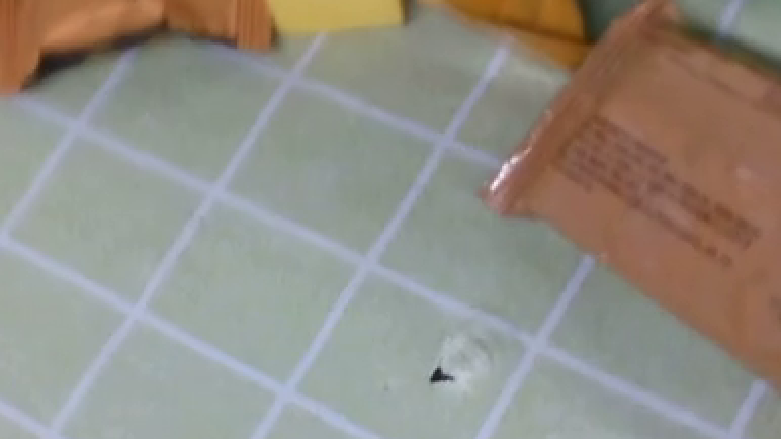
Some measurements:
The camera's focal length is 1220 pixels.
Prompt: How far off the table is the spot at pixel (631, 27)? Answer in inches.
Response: 1.0 inches.

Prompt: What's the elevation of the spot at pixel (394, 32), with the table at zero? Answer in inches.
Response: 0.0 inches.

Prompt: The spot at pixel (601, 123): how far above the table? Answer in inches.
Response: 0.9 inches.

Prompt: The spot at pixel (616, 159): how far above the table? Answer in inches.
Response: 1.0 inches.

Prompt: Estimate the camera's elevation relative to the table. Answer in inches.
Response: 11.0 inches.

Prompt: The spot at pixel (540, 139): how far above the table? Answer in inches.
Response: 0.6 inches.

